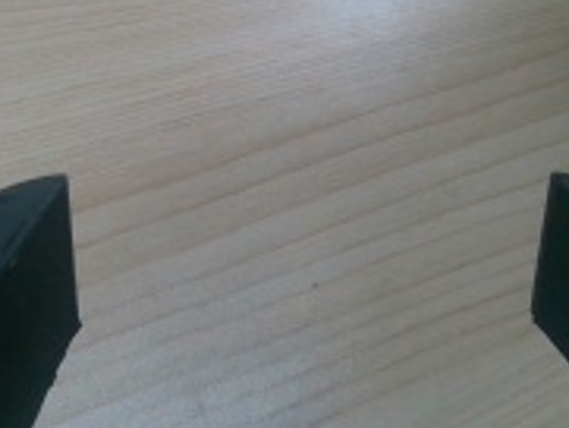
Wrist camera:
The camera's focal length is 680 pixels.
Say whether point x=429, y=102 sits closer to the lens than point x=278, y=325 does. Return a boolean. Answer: false
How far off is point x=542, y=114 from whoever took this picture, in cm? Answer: 21.2
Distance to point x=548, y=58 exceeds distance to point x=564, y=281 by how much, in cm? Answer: 12.7
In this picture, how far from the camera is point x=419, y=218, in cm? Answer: 18.8
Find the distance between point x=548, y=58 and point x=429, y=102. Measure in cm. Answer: 4.7
